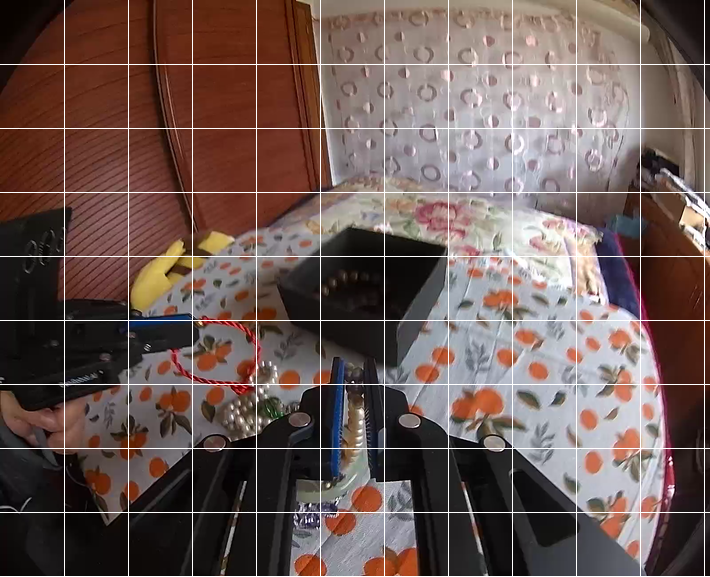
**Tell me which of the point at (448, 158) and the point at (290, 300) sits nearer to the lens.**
point at (290, 300)

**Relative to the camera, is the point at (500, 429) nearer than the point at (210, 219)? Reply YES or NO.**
YES

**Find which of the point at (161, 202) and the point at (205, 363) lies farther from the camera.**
point at (161, 202)

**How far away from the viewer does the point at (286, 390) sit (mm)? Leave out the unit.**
227

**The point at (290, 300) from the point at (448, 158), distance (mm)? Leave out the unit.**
1996

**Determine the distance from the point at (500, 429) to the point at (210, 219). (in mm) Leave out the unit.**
1042

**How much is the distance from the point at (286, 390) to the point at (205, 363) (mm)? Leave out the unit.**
106

